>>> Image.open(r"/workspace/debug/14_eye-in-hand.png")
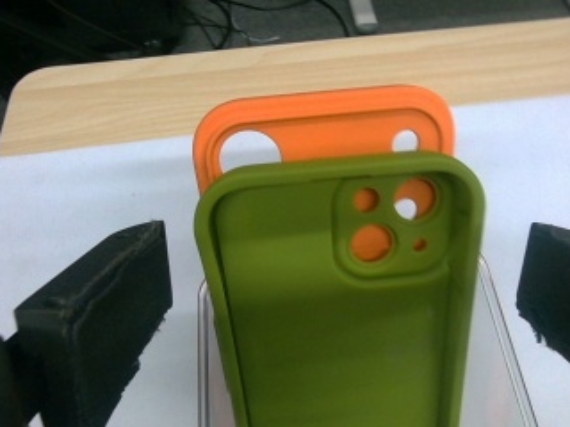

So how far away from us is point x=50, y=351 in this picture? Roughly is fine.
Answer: approximately 6 cm
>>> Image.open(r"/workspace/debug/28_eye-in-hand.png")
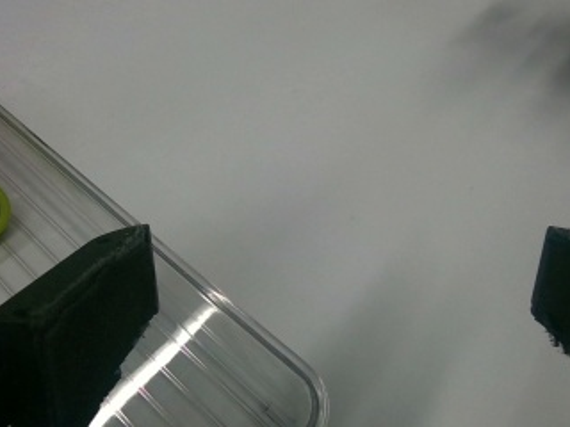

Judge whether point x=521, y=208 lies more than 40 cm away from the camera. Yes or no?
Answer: no
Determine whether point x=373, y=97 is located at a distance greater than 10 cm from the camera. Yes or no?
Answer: yes
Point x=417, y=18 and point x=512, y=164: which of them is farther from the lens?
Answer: point x=417, y=18
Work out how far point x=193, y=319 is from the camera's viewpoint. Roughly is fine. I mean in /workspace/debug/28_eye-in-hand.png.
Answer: approximately 16 cm
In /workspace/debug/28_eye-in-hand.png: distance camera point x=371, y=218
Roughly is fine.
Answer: approximately 19 cm
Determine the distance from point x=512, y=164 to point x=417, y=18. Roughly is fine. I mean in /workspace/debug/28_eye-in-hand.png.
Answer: approximately 16 cm
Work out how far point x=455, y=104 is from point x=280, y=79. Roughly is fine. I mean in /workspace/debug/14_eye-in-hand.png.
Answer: approximately 13 cm
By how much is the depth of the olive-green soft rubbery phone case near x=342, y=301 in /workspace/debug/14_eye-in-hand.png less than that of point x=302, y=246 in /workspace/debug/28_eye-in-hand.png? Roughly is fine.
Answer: 6 cm
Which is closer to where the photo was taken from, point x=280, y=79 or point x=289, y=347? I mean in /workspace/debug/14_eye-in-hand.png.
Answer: point x=289, y=347
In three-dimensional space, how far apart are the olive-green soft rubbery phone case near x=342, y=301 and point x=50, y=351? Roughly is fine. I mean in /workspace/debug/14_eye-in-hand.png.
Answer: approximately 8 cm
